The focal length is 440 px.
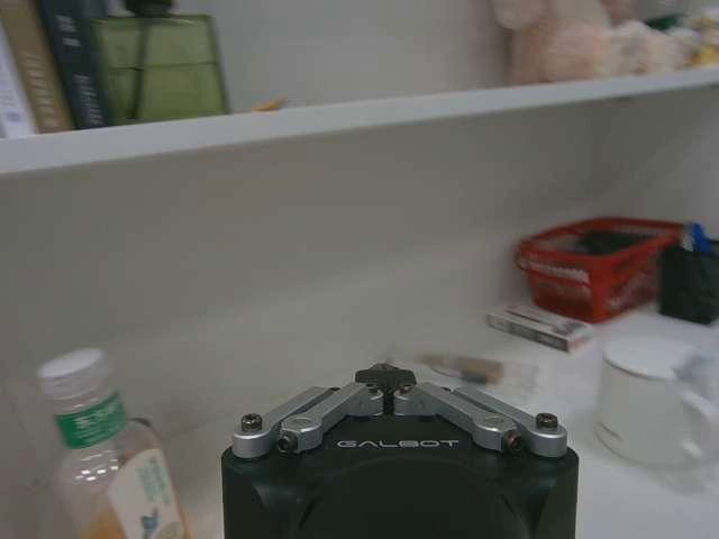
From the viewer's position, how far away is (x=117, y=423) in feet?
1.016

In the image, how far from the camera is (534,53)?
60.1cm

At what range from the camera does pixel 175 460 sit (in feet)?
1.657

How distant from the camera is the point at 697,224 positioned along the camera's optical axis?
66.3 centimetres

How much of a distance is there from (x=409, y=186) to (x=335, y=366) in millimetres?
285

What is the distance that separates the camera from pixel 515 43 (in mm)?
630

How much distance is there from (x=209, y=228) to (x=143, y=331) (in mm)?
142

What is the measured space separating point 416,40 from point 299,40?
174 millimetres

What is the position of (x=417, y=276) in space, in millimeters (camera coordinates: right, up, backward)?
(86, -2, -689)

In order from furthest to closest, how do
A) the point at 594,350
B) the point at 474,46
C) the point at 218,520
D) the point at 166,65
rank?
the point at 474,46 → the point at 594,350 → the point at 218,520 → the point at 166,65

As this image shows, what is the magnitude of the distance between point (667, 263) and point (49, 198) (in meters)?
0.806

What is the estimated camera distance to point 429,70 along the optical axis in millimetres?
628

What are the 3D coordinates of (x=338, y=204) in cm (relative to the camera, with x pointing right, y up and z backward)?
(-3.1, 9.6, -60.2)

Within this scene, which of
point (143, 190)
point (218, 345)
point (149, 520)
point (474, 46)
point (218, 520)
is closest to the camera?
point (149, 520)

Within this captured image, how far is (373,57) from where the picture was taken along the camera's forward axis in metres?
0.583

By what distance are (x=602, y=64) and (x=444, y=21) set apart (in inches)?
9.02

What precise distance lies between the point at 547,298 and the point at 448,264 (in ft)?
0.603

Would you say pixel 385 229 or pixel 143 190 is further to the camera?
pixel 385 229

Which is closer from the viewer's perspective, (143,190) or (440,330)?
(143,190)

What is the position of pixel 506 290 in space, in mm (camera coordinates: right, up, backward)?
(258, -26, -792)

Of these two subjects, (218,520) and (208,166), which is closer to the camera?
(218,520)

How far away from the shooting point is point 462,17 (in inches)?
25.03

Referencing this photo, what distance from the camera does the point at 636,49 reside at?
510mm
